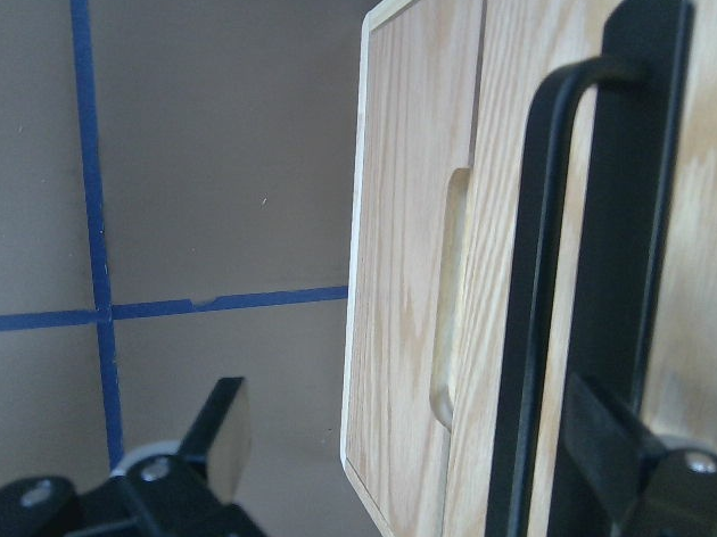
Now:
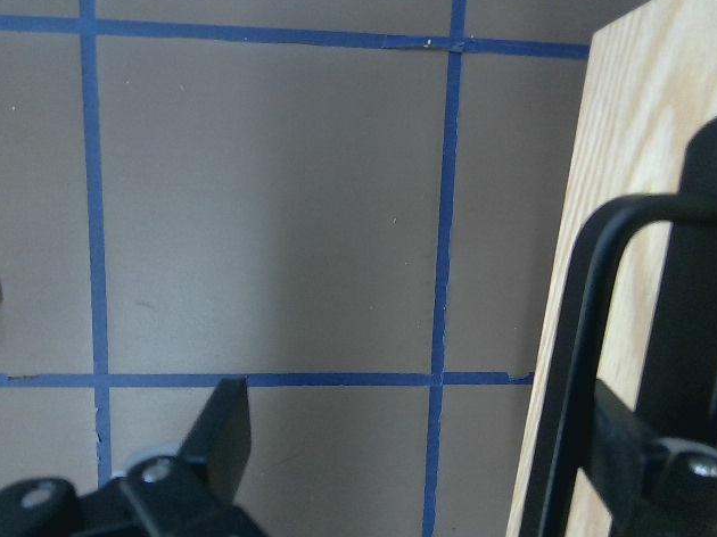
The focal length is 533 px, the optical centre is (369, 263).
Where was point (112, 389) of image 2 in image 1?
out of view
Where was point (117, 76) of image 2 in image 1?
out of view
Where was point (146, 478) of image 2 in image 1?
on the gripper
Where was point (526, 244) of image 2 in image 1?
[192, 154]
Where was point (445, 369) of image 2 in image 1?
[113, 302]
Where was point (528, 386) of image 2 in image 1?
[219, 311]
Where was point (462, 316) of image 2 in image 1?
[126, 240]
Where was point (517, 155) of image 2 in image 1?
[167, 52]
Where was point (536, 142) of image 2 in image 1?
[189, 39]
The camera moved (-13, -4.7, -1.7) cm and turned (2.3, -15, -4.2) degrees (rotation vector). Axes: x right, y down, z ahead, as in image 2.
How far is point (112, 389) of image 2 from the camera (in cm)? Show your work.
In image 1: out of view, so can't triangulate
Depth ≈ 37.6 cm
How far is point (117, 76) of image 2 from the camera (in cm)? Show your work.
In image 1: out of view, so can't triangulate
Depth ≈ 34.7 cm
